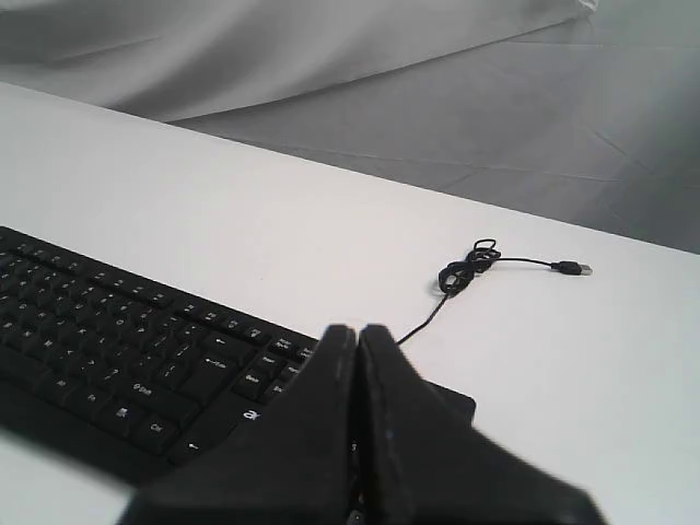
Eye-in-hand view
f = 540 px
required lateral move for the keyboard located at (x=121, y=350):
Left.
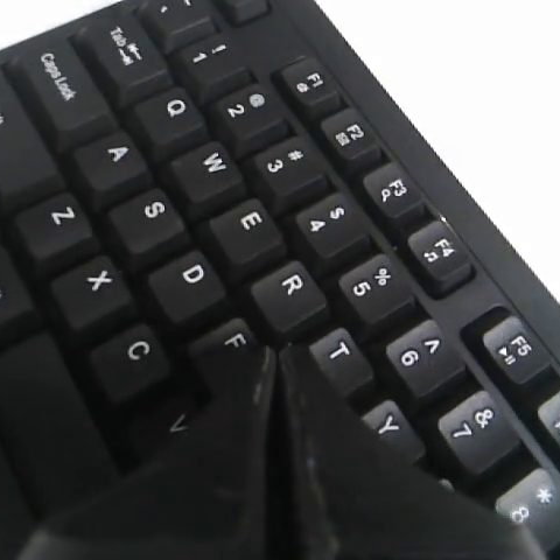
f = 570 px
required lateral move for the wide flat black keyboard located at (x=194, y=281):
Left.
